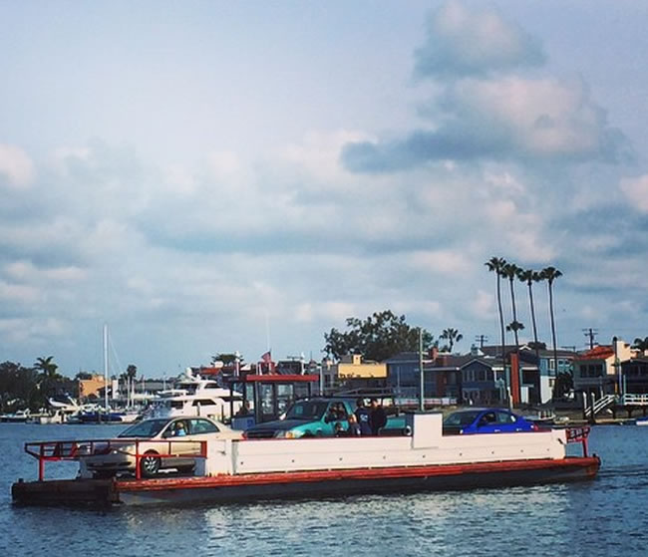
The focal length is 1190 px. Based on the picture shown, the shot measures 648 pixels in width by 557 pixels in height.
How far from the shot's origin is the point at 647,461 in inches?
2030

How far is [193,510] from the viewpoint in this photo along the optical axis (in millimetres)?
31141

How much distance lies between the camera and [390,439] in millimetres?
34219

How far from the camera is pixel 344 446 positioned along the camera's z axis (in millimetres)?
33344

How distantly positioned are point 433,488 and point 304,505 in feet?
15.7

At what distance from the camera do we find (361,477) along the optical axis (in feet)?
109

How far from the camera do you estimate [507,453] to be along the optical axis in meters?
36.8

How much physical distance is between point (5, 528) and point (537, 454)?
16.6 metres

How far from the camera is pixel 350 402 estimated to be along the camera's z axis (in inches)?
1469

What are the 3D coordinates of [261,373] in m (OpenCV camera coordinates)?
(-2.28, 3.47, 43.69)

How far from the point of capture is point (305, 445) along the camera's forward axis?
1288 inches

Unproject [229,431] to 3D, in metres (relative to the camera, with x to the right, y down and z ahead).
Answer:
(-2.77, 4.51, 34.97)

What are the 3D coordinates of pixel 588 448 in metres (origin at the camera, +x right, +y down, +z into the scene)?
(14.43, 9.29, 64.94)

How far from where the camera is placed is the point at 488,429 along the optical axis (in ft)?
125

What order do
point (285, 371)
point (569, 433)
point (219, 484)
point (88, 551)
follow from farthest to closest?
point (285, 371), point (569, 433), point (219, 484), point (88, 551)

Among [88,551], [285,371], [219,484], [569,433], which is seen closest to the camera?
[88,551]

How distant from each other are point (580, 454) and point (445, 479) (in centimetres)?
2323

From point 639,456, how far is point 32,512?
3300 cm

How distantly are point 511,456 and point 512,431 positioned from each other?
86 centimetres

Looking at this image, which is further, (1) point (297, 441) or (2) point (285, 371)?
(2) point (285, 371)

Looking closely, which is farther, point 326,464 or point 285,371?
point 285,371

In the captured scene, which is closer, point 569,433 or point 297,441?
point 297,441

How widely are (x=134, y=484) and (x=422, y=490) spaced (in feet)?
29.7
